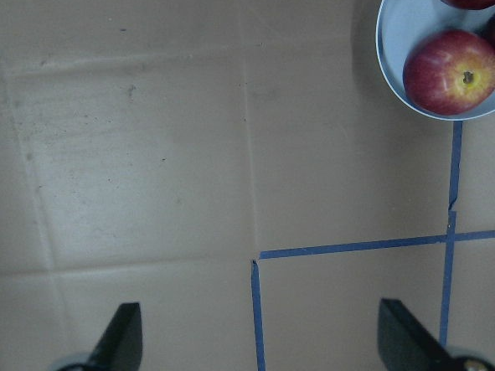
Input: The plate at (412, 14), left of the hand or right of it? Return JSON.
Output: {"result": "right"}
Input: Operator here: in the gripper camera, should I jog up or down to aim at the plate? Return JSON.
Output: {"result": "up"}
